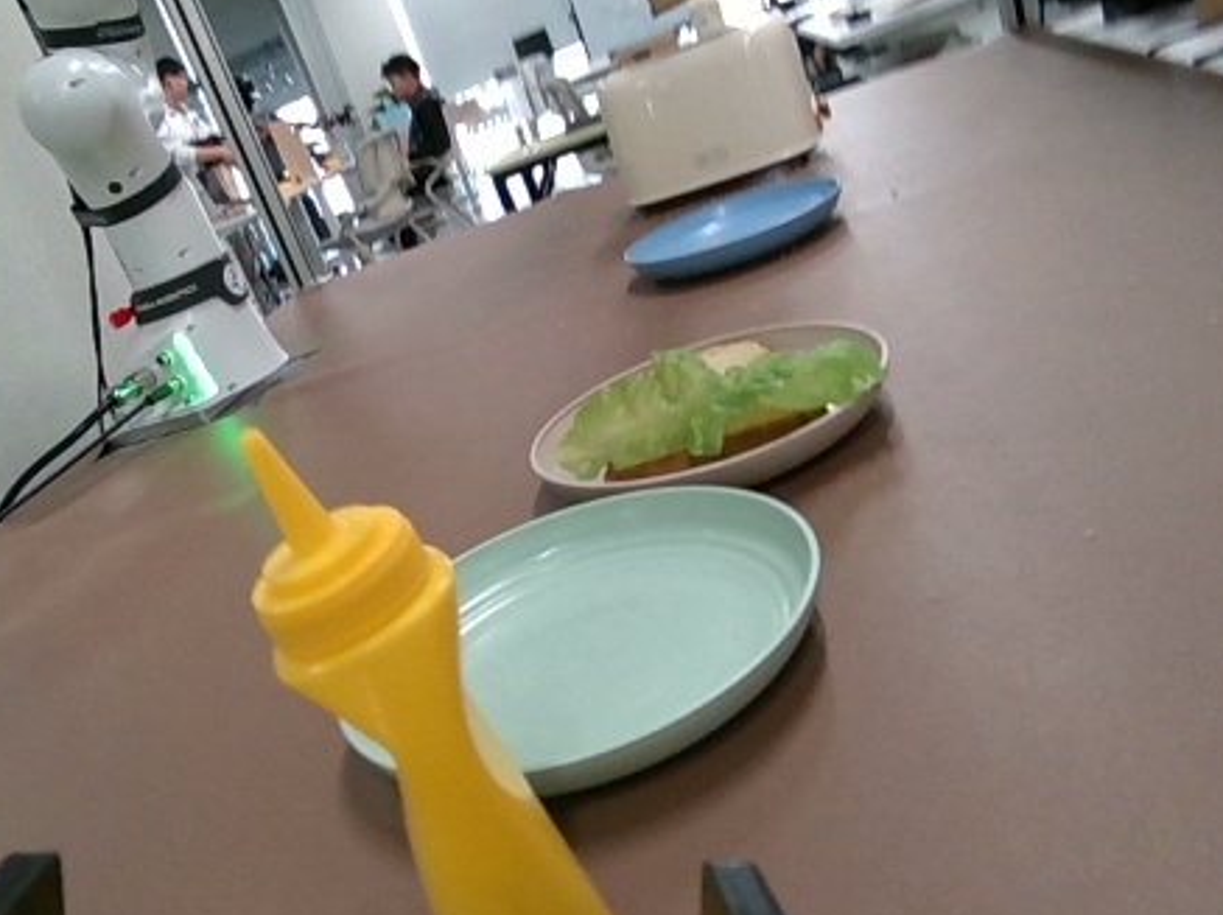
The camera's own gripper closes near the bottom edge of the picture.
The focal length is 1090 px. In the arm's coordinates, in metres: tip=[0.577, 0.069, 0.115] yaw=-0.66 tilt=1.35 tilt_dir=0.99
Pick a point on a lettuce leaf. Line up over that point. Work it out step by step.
Lettuce leaf: at (670, 407)
Going straight down, the gripper lands: below the picture
Error right in the picture ≈ 0.100 m
Error up in the picture ≈ 0.400 m
Picture right, in the arm's axes = (cos(yaw), sin(yaw)) = (cos(-0.66), sin(-0.66)) = (0.790, -0.613)
Picture up, in the arm's axes = (-sin(yaw), cos(yaw)) = (0.613, 0.790)
Move = error right × picture right + error up × picture up = 0.100 × (0.790, -0.613) + 0.400 × (0.613, 0.790) = (0.324, 0.255) m
Target = tip + move = (0.577, 0.069) + (0.324, 0.255) = (0.901, 0.324) m
Distance to move = √(0.324² + 0.255²) = 0.412 m
Lined up to begin with (within 0.02 m)? 0.412 ≥ 0.02, so no
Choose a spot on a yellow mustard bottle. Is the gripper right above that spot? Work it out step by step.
Yellow mustard bottle: at (354, 597)
Going straight down, the gripper lands: below the picture
Error right in the picture ≈ -0.004 m
Error up in the picture ≈ 0.067 m
Picture right, in the arm's axes = (cos(yaw), sin(yaw)) = (cos(-0.66), sin(-0.66)) = (0.790, -0.613)
Picture up, in the arm's axes = (-sin(yaw), cos(yaw)) = (0.613, 0.790)
Move = error right × picture right + error up × picture up = -0.004 × (0.790, -0.613) + 0.067 × (0.613, 0.790) = (0.038, 0.055) m
Target = tip + move = (0.577, 0.069) + (0.038, 0.055) = (0.615, 0.124) m
Distance to move = √(0.038² + 0.055²) = 0.067 m
Lined up (within 0.02 m)? 0.067 ≥ 0.02, so no
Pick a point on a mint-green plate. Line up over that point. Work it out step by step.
Mint-green plate: at (633, 616)
Going straight down, the gripper lands: below the picture
Error right in the picture ≈ 0.046 m
Error up in the picture ≈ 0.269 m
Picture right, in the arm's axes = (cos(yaw), sin(yaw)) = (cos(-0.66), sin(-0.66)) = (0.790, -0.613)
Picture up, in the arm's axes = (-sin(yaw), cos(yaw)) = (0.613, 0.790)
Move = error right × picture right + error up × picture up = 0.046 × (0.790, -0.613) + 0.269 × (0.613, 0.790) = (0.201, 0.184) m
Target = tip + move = (0.577, 0.069) + (0.201, 0.184) = (0.778, 0.253) m
Distance to move = √(0.201² + 0.184²) = 0.273 m
Lined up to begin with (within 0.02 m)? 0.273 ≥ 0.02, so no
